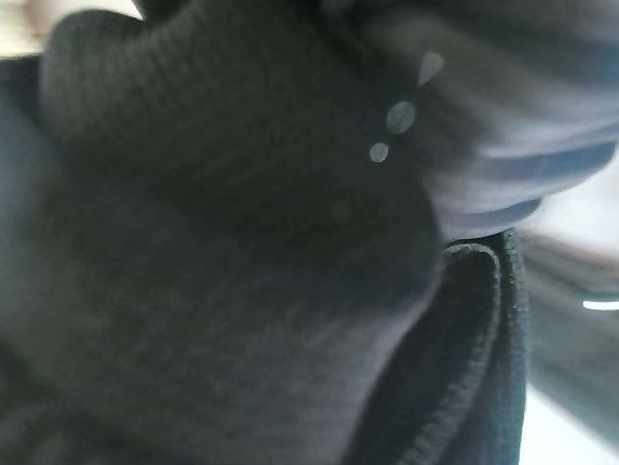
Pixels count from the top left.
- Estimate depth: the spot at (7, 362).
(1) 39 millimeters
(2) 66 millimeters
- 1
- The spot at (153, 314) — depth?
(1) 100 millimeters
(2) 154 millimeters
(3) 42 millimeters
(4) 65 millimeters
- 3
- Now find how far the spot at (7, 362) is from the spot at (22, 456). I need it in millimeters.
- 11 millimeters
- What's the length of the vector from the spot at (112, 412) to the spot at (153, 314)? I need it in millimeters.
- 12 millimeters
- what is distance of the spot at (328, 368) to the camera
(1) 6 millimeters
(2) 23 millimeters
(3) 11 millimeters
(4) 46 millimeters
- 4
